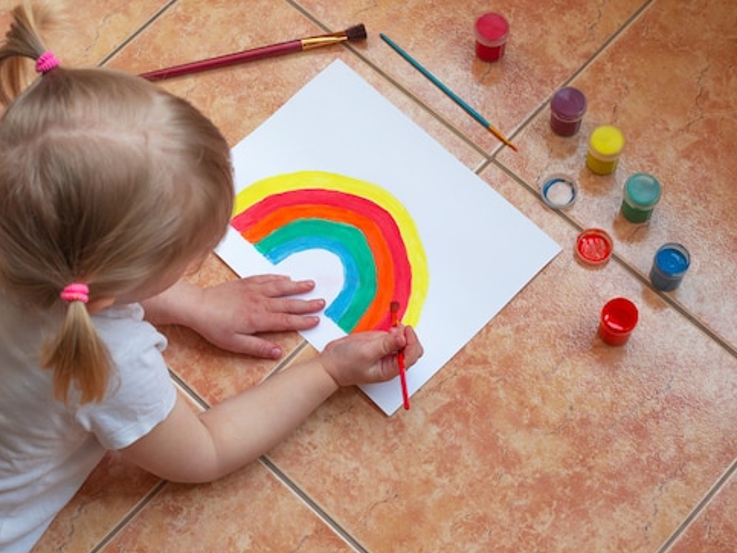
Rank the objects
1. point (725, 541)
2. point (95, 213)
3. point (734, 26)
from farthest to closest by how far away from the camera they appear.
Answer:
point (734, 26)
point (725, 541)
point (95, 213)

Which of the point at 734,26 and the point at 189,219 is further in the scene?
the point at 734,26

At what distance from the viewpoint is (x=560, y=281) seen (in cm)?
123

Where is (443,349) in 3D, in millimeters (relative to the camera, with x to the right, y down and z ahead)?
(80, 78, 1202)

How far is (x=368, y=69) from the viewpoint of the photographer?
1.33 meters

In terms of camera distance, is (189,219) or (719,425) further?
(719,425)

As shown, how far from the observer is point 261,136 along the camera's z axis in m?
1.29

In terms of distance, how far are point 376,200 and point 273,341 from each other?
197mm

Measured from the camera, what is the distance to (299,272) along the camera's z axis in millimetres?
1230

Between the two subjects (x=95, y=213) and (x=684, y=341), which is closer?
(x=95, y=213)

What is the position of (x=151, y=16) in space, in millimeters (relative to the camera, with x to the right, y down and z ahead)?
(-267, -320, 1368)

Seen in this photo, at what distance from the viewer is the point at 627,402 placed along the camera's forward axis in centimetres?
119

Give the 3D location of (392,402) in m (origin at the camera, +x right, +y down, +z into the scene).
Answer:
(0.03, 0.13, 1.18)

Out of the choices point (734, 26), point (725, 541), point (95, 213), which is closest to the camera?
point (95, 213)

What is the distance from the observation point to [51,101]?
0.82 m

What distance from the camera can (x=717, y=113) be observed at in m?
1.30

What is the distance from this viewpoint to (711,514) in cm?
115

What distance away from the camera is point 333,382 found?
3.79 ft

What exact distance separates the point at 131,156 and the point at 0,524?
45 centimetres

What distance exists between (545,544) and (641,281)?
1.01ft

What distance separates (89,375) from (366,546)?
0.42m

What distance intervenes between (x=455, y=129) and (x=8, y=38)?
0.56 metres

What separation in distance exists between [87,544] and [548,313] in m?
0.54
